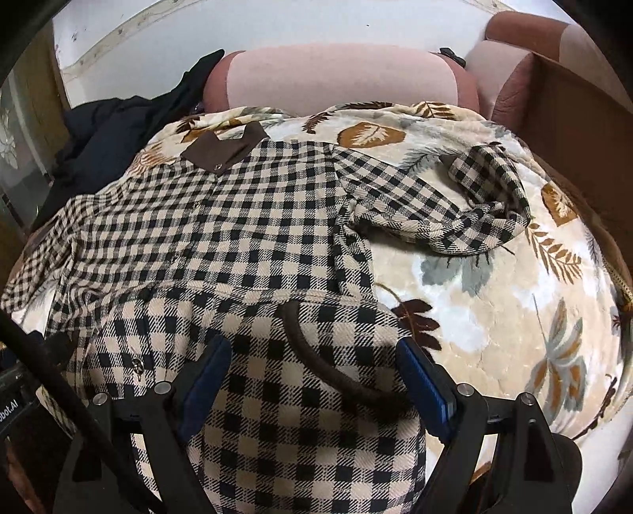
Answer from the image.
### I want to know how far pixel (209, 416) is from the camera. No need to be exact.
14 cm

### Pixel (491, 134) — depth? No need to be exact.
38 cm

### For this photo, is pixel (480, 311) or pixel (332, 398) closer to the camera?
pixel (332, 398)

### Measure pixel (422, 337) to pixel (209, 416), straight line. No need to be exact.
17 cm

